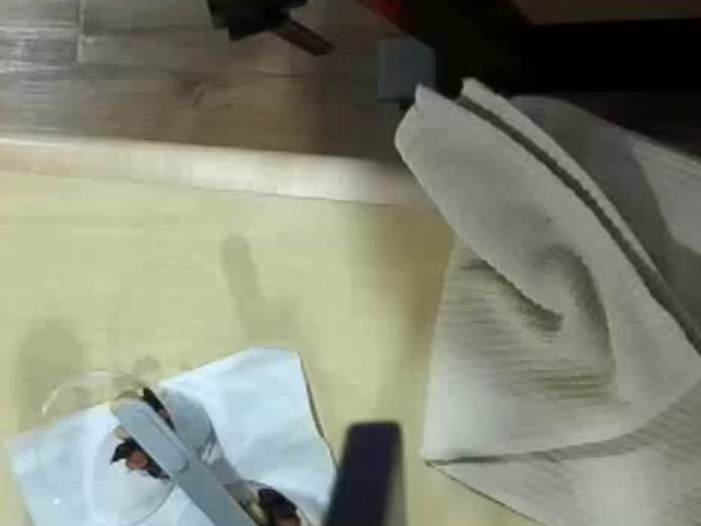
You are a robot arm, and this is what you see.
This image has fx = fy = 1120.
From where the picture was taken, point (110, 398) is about 70.8 cm away.
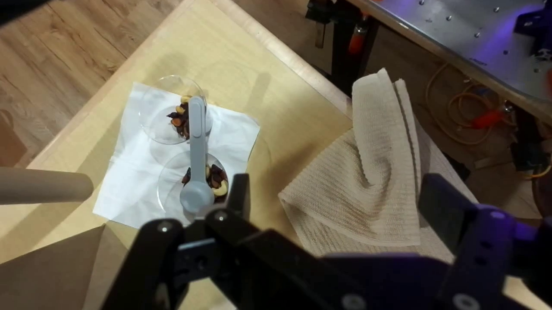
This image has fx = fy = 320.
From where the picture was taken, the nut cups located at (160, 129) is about 45.6 cm away.
